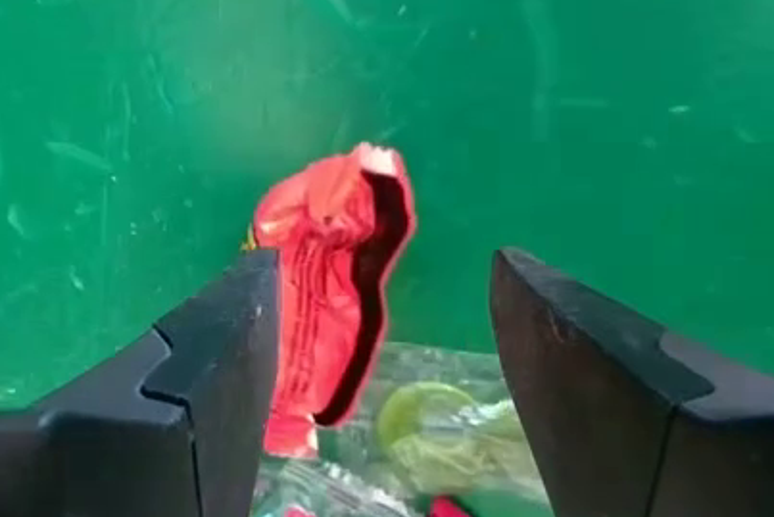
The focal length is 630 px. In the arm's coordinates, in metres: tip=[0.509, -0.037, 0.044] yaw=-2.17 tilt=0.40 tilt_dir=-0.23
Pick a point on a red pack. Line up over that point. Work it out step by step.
Red pack: at (335, 216)
Going straight down, the gripper lands at: (414, 254)
Gap right in the picture ≈ -0.015 m
Gap up in the picture ≈ 0.010 m
Picture right, in the arm's axes = (cos(yaw), sin(yaw)) = (cos(-2.17), sin(-2.17)) = (-0.564, -0.826)
Picture up, in the arm's axes = (-sin(yaw), cos(yaw)) = (0.826, -0.564)
Move = gap right × picture right + gap up × picture up = -0.015 × (-0.564, -0.826) + 0.010 × (0.826, -0.564) = (0.017, 0.007) m
Target = tip + move = (0.509, -0.037) + (0.017, 0.007) = (0.526, -0.030) m
Length of the move = √(0.017² + 0.007²) = 0.018 m
Lined up before the move (within 0.02 m)? 0.018 < 0.02, so yes
